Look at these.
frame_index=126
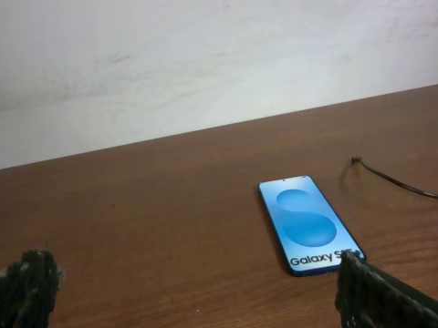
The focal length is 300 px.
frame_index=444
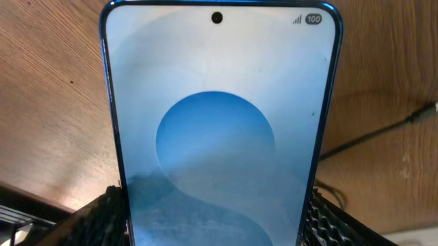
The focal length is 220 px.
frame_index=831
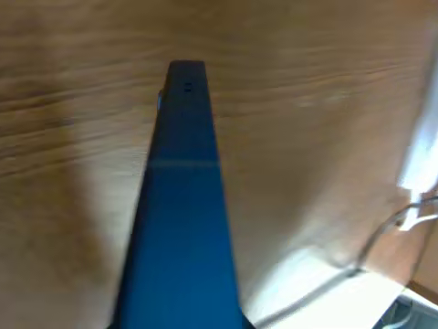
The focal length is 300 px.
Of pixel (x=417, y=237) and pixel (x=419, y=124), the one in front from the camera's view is pixel (x=419, y=124).
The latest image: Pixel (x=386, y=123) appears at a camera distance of 337 mm.
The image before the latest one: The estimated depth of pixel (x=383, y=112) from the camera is 202 mm.
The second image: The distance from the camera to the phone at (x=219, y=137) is 80 mm.
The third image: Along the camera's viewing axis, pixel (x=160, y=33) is 124 mm out.
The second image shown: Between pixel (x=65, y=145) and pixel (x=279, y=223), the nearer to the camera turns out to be pixel (x=279, y=223).
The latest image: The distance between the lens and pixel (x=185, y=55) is 136 mm.
